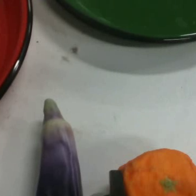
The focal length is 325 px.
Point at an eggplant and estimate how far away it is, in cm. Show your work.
Position in the image: (58, 161)
Edge pixels: (40, 163), (79, 166)
Span in pixels = √((79 - 40)² + (166 - 163)²) = 39 px
Real span ≈ 2.4 cm
Distance from the camera = focal length × real span / span in pixels = 325 × 2.4 / 39 = 20.0 cm
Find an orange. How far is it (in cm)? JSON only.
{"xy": [165, 191], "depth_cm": 15.6}
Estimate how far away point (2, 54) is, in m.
0.254
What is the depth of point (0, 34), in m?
0.259
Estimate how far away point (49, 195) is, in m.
0.185
